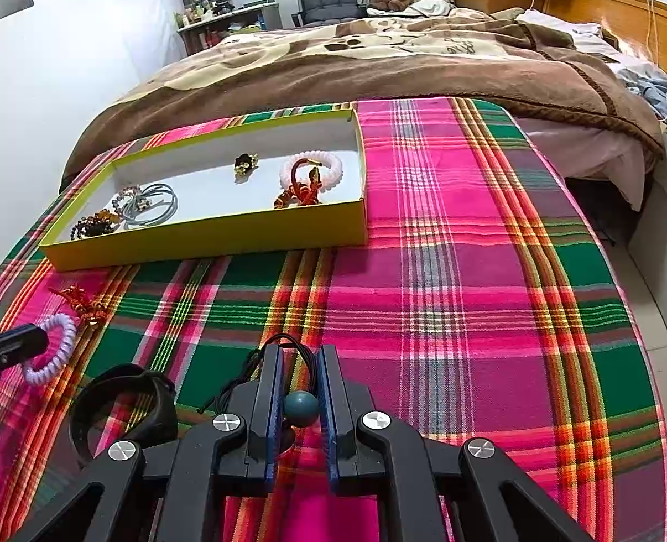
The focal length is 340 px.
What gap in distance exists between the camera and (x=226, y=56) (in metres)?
0.982

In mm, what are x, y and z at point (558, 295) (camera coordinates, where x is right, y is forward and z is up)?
(127, 160, -13)

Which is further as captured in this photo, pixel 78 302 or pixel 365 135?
pixel 365 135

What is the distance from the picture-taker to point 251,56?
904mm

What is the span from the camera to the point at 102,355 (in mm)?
171

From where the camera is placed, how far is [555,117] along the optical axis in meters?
0.557

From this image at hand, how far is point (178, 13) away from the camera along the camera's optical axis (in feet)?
6.386

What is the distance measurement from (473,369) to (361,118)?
0.295 metres

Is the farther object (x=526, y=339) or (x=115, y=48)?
(x=115, y=48)

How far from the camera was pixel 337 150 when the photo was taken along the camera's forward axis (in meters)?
0.297

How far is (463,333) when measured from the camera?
15.7cm

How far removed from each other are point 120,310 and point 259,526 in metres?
0.165

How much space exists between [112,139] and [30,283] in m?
0.649

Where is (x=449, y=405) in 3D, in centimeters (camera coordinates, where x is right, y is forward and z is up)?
(5.2, 13.4, -5.8)

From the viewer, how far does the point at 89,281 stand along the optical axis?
22.2cm

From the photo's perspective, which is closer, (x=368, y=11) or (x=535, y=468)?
(x=535, y=468)
